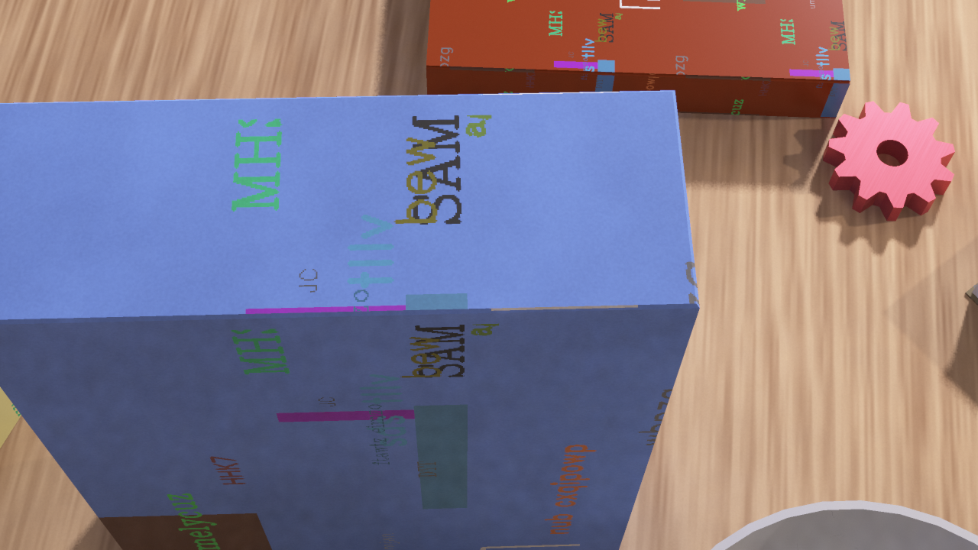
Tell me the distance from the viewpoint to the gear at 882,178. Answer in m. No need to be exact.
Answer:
The camera is 0.58 m from the gear at 882,178.
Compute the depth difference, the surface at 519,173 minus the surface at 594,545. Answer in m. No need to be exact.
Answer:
About -0.15 m.
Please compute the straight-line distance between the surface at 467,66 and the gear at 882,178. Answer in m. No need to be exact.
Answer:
Roughly 0.18 m in a straight line.
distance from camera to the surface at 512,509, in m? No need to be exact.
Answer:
Depth: 0.44 m.
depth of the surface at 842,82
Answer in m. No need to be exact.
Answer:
0.58 m.
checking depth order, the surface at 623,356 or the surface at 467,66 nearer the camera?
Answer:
The surface at 623,356 is closest.
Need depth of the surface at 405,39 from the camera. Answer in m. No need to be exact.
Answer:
Maybe 0.62 m.
